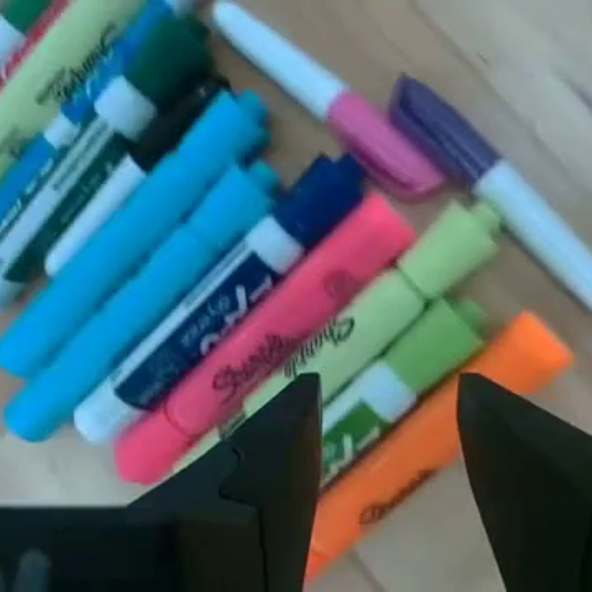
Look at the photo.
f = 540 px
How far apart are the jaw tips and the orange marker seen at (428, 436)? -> Roughly 4.6 centimetres
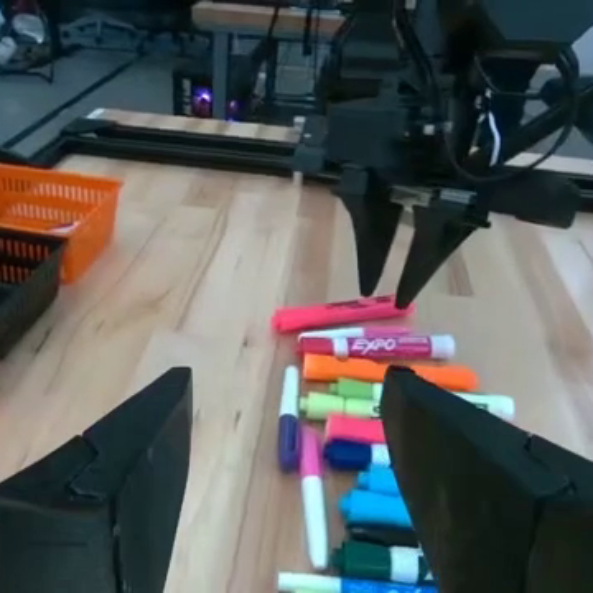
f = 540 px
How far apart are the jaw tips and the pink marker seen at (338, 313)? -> Roughly 33.1 centimetres
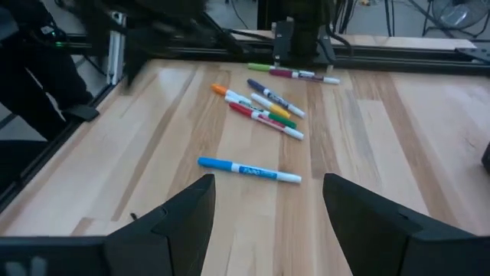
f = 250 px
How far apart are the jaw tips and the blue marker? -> Roughly 21.1 centimetres
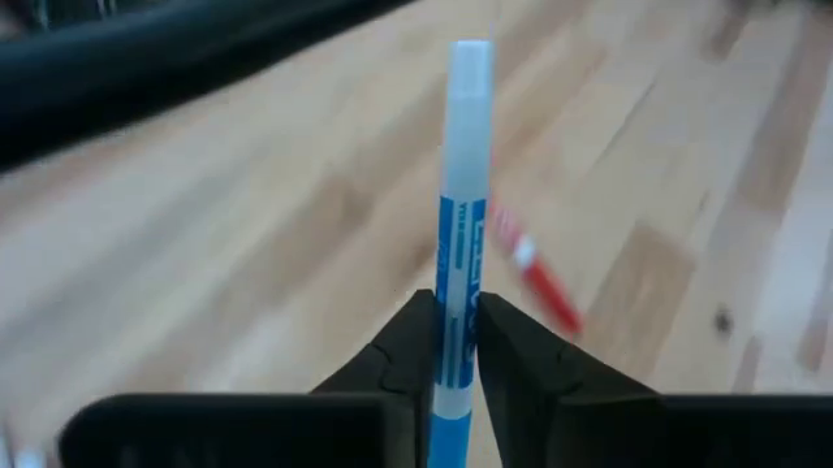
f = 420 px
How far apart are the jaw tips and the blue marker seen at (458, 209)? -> Roughly 3.2 centimetres
